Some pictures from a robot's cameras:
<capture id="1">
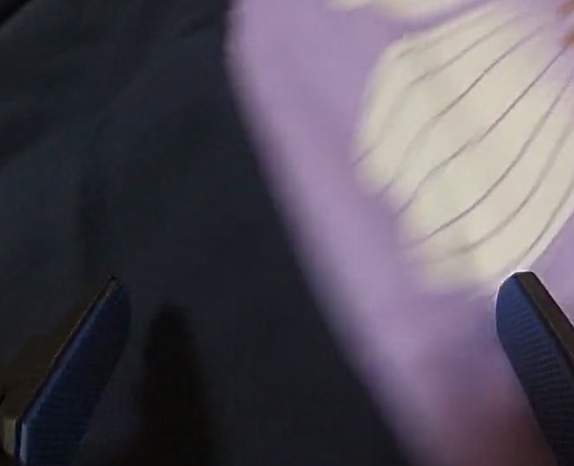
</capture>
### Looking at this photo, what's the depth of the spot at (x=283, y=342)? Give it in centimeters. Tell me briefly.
12.6 cm or so.

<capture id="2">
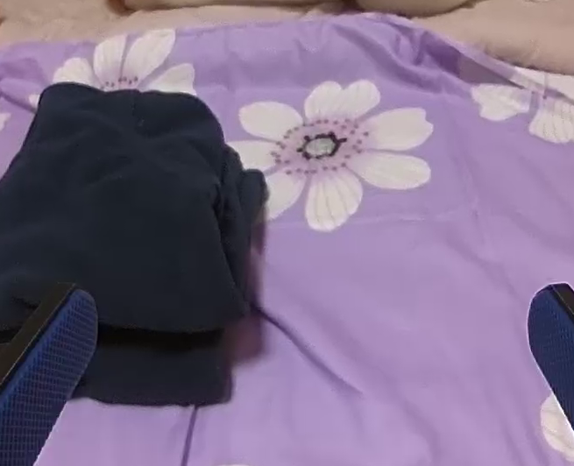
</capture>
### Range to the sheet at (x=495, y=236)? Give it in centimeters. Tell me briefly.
Around 43.9 cm.

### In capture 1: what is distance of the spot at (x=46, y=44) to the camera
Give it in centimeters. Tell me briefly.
Maybe 24.5 cm.

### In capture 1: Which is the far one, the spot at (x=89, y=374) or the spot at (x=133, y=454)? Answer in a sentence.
That's the spot at (x=133, y=454).

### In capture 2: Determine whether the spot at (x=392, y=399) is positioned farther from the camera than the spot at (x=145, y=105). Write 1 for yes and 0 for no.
0

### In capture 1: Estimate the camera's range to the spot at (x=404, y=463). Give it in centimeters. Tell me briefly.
10.2 cm or so.

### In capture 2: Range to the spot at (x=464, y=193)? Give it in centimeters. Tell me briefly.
Estimated at 48.4 cm.

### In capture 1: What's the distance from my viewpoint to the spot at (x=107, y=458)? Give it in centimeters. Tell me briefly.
12.7 cm, roughly.

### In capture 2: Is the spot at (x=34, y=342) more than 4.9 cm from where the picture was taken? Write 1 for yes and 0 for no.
1

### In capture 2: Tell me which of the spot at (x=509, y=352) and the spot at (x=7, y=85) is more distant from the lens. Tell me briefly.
The spot at (x=7, y=85), I'd say.

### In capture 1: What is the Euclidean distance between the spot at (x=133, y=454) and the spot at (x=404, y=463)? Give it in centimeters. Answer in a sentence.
That's roughly 6.6 cm.

